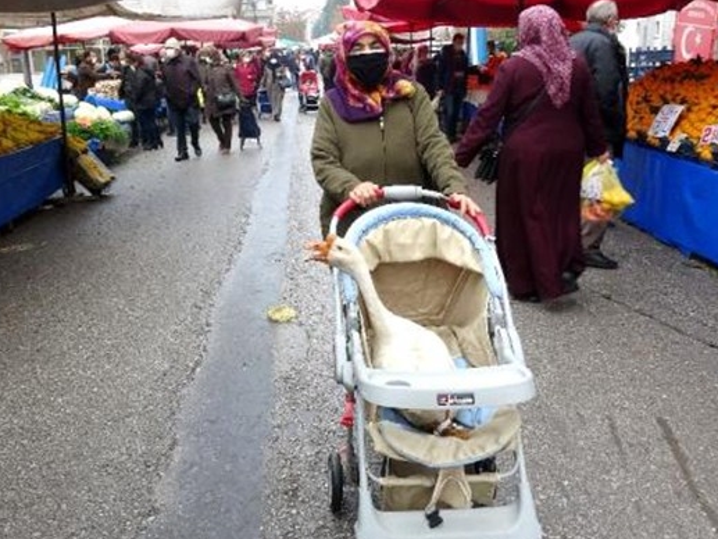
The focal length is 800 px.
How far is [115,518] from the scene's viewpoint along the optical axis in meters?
3.39

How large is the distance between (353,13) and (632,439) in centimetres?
1444

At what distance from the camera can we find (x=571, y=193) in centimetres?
573

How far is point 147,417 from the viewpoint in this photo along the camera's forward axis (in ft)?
14.1

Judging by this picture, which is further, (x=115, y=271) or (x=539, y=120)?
(x=115, y=271)

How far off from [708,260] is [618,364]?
8.16 ft

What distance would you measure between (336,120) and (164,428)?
1828mm

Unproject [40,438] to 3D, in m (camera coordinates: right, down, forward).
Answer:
(-1.61, 0.85, 4.08)

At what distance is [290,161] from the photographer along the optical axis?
1412 cm

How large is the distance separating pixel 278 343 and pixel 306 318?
50cm

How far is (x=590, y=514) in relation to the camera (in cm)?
332

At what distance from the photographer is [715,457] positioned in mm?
3740

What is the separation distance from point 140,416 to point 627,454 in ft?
8.20

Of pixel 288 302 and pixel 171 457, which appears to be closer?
pixel 171 457

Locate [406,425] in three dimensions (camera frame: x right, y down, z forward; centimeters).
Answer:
(15, 51, 260)

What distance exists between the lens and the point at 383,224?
10.2 feet

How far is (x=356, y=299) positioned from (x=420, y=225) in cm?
42

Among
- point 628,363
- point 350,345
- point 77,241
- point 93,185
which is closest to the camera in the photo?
point 350,345

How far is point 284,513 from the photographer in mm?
3392

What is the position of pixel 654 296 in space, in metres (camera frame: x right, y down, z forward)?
(2.24, 0.20, 6.03)

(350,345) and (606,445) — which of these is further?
(606,445)

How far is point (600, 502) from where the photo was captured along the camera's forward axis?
134 inches

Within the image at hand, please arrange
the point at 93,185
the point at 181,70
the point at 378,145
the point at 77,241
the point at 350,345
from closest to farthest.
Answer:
the point at 350,345 → the point at 378,145 → the point at 77,241 → the point at 93,185 → the point at 181,70
